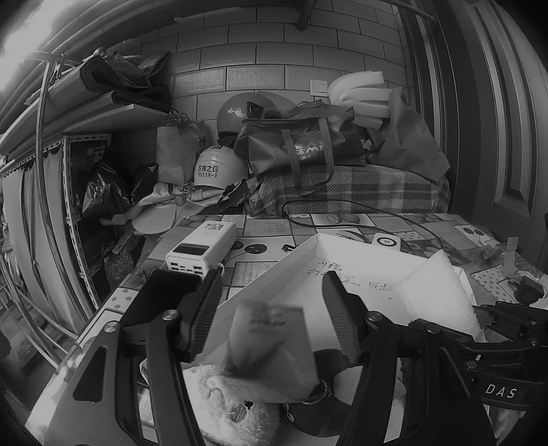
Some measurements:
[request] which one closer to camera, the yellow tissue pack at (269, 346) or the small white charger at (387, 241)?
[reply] The yellow tissue pack
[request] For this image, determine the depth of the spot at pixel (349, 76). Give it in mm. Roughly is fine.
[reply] 581 mm
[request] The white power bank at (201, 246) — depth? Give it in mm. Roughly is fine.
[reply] 297 mm
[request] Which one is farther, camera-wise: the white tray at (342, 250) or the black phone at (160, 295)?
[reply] The white tray
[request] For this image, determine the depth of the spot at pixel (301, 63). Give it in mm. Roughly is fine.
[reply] 772 mm
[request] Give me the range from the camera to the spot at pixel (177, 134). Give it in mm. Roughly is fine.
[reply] 631 mm
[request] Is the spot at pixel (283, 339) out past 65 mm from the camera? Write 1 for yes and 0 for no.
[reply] 1
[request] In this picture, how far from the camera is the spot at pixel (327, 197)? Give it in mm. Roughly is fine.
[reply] 644 mm
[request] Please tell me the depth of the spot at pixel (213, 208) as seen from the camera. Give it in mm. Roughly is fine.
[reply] 665 mm
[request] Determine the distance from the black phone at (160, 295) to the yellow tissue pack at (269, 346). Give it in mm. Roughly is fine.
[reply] 168 mm
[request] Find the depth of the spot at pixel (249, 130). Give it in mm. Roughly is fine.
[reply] 602 mm
